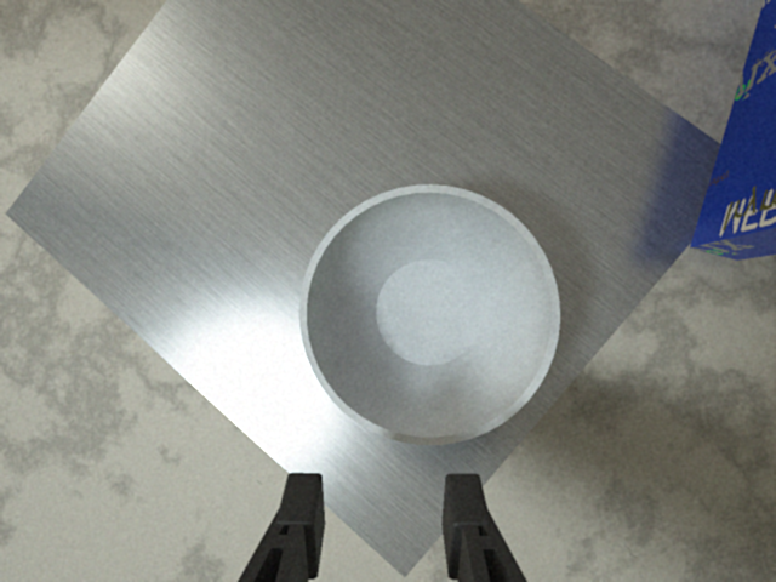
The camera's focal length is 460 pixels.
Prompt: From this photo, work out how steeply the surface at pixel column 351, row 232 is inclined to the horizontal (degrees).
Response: 76°

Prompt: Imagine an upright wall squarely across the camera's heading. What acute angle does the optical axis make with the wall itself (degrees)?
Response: 7°

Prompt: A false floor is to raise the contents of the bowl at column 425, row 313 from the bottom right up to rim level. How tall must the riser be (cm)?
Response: 4.0 cm

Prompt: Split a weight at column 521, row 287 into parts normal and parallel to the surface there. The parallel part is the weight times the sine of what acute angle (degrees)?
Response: 62°

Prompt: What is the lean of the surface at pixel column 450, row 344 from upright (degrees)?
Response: 90°

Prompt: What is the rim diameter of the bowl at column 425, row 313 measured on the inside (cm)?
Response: 9.1 cm

